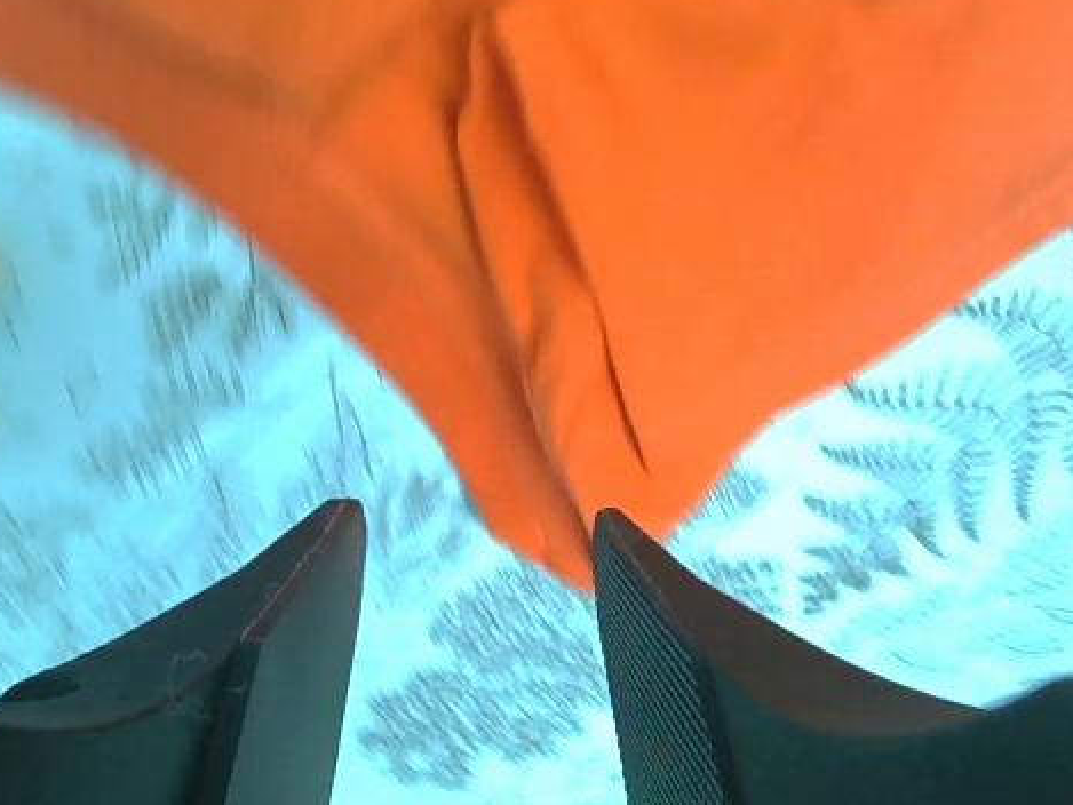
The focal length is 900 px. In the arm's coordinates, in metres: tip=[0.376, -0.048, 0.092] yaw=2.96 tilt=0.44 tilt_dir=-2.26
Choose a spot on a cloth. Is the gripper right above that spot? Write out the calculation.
Cloth: pixel (538, 110)
Spot straight below the gripper: (403, 345)
Error right in the picture ≈ 0.025 m
Error up in the picture ≈ 0.056 m
Picture right, in the arm's axes = (cos(yaw), sin(yaw)) = (cos(2.96), sin(2.96)) = (-0.984, 0.181)
Picture up, in the arm's axes = (-sin(yaw), cos(yaw)) = (-0.181, -0.984)
Move = error right × picture right + error up × picture up = 0.025 × (-0.984, 0.181) + 0.056 × (-0.181, -0.984) = (-0.035, -0.051) m
New position = tip + move = (0.376, -0.048) + (-0.035, -0.051) = (0.341, -0.099) m
Length of the move = √((-0.035)² + (-0.051)²) = 0.062 m
Lined up (within 0.02 m)? 0.062 ≥ 0.02, so no
